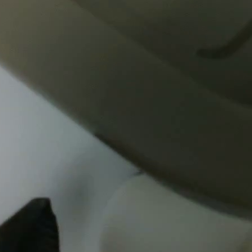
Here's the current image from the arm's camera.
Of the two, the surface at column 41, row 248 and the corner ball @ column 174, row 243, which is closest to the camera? the surface at column 41, row 248
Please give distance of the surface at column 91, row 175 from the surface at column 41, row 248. 5.3 cm
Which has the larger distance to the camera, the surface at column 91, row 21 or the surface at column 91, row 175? the surface at column 91, row 175
